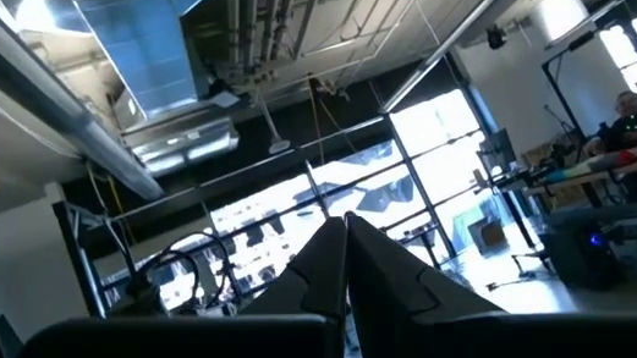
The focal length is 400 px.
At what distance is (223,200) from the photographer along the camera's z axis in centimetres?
494.4

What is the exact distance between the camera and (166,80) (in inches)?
110.48

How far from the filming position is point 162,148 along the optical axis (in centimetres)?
426.7

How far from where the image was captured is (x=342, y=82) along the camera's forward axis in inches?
196.48

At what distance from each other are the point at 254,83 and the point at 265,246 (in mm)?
1976

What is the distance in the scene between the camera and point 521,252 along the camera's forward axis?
4.505 meters

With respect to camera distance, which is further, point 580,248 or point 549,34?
point 549,34

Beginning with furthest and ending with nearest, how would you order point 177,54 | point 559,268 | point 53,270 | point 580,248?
point 53,270
point 559,268
point 580,248
point 177,54

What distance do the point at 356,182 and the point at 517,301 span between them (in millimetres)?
2297

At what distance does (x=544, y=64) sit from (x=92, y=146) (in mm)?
5010

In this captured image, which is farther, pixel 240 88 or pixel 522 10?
pixel 522 10

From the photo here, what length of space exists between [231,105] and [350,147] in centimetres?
188.2

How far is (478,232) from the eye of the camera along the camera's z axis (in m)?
5.101

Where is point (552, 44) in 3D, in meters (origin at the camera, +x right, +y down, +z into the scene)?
(2.898, -1.668, 4.881)

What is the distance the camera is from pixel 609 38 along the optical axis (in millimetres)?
4604

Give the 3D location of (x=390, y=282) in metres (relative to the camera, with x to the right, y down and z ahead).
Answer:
(0.013, 0.018, 0.070)

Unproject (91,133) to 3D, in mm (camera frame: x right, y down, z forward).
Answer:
(-1429, -284, 2459)

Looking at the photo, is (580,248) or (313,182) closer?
(580,248)

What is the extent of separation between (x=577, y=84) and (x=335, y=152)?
2.963 meters

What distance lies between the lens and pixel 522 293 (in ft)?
11.993

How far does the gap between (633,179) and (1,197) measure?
5.670 meters

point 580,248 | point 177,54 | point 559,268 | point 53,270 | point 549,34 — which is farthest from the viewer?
point 549,34

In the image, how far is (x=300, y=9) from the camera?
10.905 ft
